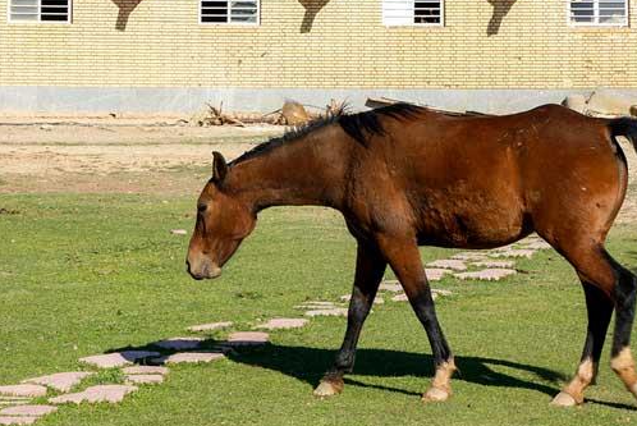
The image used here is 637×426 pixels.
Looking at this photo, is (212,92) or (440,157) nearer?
(440,157)

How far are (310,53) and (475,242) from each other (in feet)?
97.5

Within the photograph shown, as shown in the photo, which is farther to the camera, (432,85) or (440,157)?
(432,85)

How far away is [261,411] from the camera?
8674 millimetres

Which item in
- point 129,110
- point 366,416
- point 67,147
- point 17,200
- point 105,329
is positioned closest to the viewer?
point 366,416

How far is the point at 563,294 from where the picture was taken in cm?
1346

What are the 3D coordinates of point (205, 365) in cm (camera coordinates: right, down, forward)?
(-78, 105, 1017)

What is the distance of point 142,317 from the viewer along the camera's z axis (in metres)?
12.4

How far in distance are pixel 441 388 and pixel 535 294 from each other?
4587 millimetres

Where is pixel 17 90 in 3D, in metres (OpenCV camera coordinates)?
(-7.77, -3.17, 37.77)

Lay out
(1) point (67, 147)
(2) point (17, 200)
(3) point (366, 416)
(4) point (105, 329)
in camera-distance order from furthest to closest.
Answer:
(1) point (67, 147), (2) point (17, 200), (4) point (105, 329), (3) point (366, 416)

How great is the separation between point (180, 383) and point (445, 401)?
1.75 meters

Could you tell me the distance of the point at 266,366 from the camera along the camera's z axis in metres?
10.2

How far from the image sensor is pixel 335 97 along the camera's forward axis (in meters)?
38.4

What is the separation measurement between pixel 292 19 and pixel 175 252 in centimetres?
2283

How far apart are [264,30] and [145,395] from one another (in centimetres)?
3006

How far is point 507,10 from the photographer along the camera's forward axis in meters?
39.2

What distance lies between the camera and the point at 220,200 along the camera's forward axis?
9912mm

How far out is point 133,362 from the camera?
10.2 m

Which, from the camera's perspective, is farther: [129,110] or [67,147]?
[129,110]

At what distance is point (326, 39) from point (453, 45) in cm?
339

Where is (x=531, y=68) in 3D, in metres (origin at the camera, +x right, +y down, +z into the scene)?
(5.69, -3.87, 39.37)

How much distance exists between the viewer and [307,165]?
972 cm
